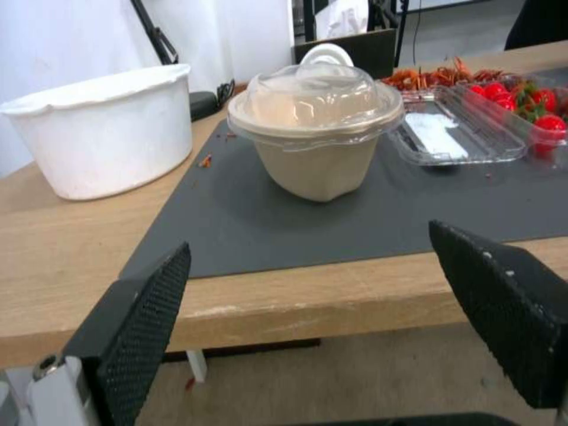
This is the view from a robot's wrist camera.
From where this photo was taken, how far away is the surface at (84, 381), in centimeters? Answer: 6.4
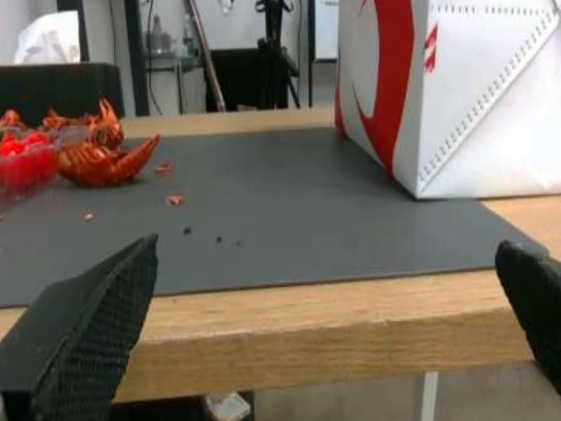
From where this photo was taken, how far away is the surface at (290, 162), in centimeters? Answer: 40.8
